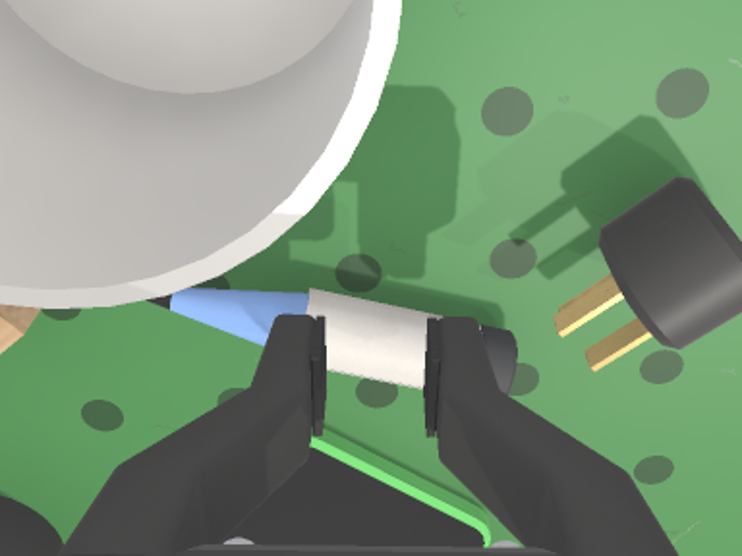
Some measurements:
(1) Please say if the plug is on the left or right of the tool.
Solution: My answer: right.
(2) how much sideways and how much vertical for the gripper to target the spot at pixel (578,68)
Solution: 1.7in to the right and 2.1in up.
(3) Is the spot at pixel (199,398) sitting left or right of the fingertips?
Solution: From what I can see, left.
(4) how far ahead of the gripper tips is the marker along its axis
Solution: 0.5in more.
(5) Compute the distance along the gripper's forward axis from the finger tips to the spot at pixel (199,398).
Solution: Estimated 1.2in.
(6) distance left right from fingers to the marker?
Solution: From here, 0.2in to the left.
